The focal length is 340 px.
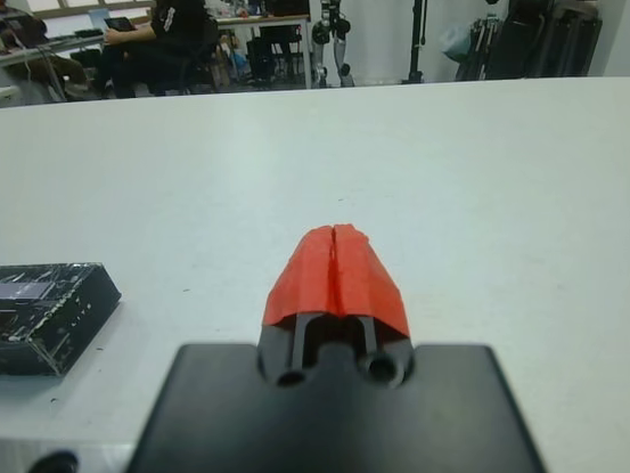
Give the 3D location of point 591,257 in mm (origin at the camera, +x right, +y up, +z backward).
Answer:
(169, -12, -198)

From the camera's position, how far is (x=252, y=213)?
10.91 inches

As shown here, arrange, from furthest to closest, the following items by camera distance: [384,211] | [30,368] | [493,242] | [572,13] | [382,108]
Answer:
1. [572,13]
2. [382,108]
3. [384,211]
4. [493,242]
5. [30,368]

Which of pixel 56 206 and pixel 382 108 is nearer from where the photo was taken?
pixel 56 206

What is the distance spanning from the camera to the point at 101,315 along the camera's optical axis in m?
0.184

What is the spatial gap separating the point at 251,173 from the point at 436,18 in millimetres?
2647

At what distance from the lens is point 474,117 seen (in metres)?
0.466

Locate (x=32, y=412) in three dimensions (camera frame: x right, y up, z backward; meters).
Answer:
(-0.119, -0.074, -0.141)

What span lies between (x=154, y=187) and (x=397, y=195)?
22.8 centimetres

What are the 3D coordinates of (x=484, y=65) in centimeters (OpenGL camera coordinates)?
(100.7, 101.0, -205.4)

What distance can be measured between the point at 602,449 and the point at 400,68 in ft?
9.733

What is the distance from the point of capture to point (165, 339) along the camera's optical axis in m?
0.171

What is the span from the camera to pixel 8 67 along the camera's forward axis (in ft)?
7.899

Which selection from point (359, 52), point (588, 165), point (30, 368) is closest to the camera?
point (30, 368)

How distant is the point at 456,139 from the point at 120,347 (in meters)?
0.382

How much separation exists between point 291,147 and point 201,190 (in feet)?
0.441

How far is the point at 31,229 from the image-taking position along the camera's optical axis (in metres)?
0.282

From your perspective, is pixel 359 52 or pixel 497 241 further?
pixel 359 52

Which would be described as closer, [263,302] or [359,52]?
[263,302]

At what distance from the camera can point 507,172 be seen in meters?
0.311

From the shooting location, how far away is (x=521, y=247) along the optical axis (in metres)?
0.211

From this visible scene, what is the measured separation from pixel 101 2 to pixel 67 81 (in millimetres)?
1631

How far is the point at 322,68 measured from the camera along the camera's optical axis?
278.5cm
